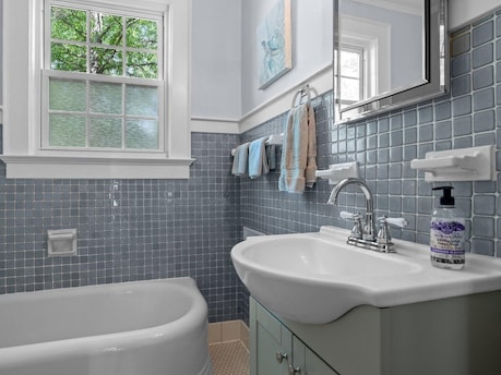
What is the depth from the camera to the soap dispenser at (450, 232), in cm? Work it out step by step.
Edge pixels: (448, 185), (448, 269)
Real size across the view ≈ 18.7 cm
Size in pixels = 269 - 185 = 84 px
Focal length ≈ 320 px
Depth = focal length × real size / size in pixels = 320 × 18.7 / 84 = 71.2 cm
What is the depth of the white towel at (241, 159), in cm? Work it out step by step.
Edge pixels: (241, 144), (238, 176)
Real size across the view ≈ 19.9 cm
Size in pixels = √((241 - 238)² + (176 - 144)²) = 32 px
Depth = focal length × real size / size in pixels = 320 × 19.9 / 32 = 199.0 cm
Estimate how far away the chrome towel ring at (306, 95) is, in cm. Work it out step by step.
Edge pixels: (290, 105), (318, 94)
Real size across the view ≈ 14.2 cm
Size in pixels = √((318 - 290)² + (105 - 94)²) = 30 px
Depth = focal length × real size / size in pixels = 320 × 14.2 / 30 = 151.5 cm
